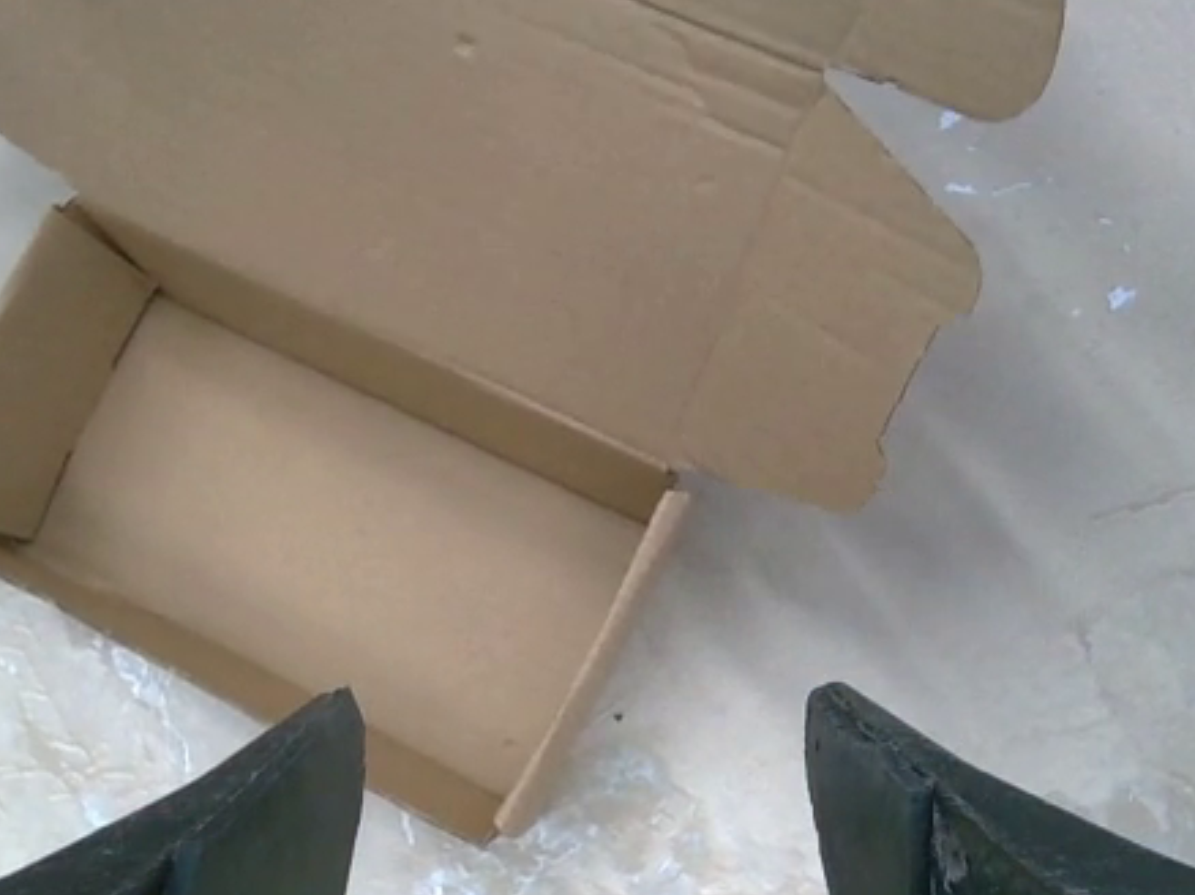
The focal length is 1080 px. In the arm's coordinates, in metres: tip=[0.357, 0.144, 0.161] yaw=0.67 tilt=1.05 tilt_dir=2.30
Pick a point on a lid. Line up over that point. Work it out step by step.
Lid: pixel (552, 154)
Where the gripper would land: (632, 727)
Offset right in the picture ≈ -0.009 m
Offset up in the picture ≈ 0.116 m
Picture right, in the arm's axes = (cos(yaw), sin(yaw)) = (cos(0.67), sin(0.67)) = (0.784, 0.621)
Picture up, in the arm's axes = (-sin(yaw), cos(yaw)) = (-0.621, 0.784)
Move = offset right * picture right + offset up * picture up = -0.009 * (0.784, 0.621) + 0.116 * (-0.621, 0.784) = (-0.079, 0.085) m
Goal = tip + move = (0.357, 0.144) + (-0.079, 0.085) = (0.278, 0.229) m
Distance to move = sqrt((-0.079)^2 + 0.085^2) = 0.116 m
Already lined up (within 0.02 m)? 0.116 >= 0.02, so no
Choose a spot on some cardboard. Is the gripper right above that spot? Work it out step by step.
Cardboard: pixel (473, 227)
Where the gripper would land: (632, 727)
Offset right in the picture ≈ -0.029 m
Offset up in the picture ≈ 0.108 m
Picture right, in the arm's axes = (cos(yaw), sin(yaw)) = (cos(0.67), sin(0.67)) = (0.784, 0.621)
Picture up, in the arm's axes = (-sin(yaw), cos(yaw)) = (-0.621, 0.784)
Move = offset right * picture right + offset up * picture up = -0.029 * (0.784, 0.621) + 0.108 * (-0.621, 0.784) = (-0.090, 0.067) m
Goal = tip + move = (0.357, 0.144) + (-0.090, 0.067) = (0.267, 0.211) m
Distance to move = sqrt((-0.090)^2 + 0.067^2) = 0.112 m
Lined up (within 0.02 m)? 0.112 >= 0.02, so no
